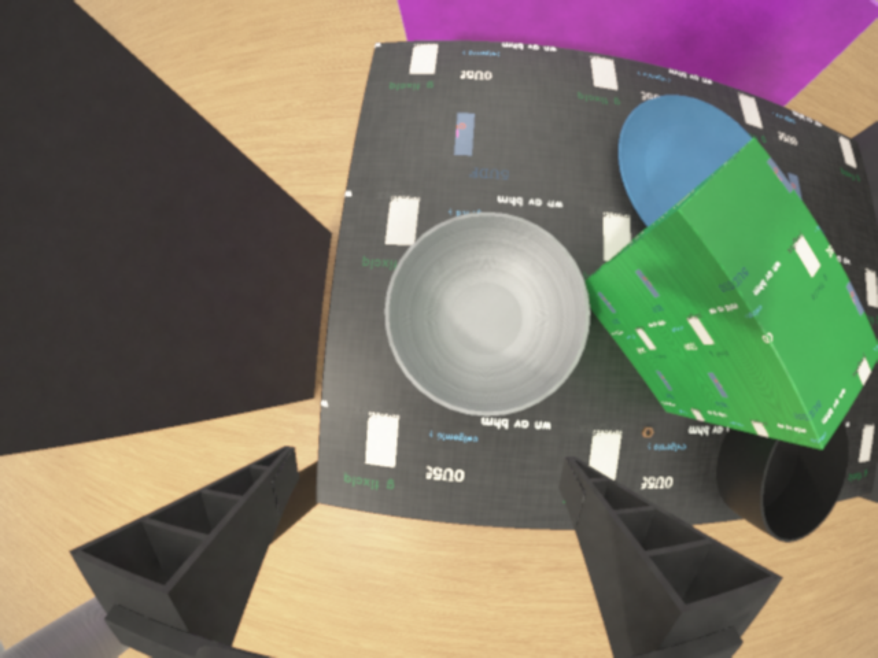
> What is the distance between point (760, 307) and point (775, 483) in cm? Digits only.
34
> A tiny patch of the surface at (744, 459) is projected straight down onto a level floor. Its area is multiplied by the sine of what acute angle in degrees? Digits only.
2
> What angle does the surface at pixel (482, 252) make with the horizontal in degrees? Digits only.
43
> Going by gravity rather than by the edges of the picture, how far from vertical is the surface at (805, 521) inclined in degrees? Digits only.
1
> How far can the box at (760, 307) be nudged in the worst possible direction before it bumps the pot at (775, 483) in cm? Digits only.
6
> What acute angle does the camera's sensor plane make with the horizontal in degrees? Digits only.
7
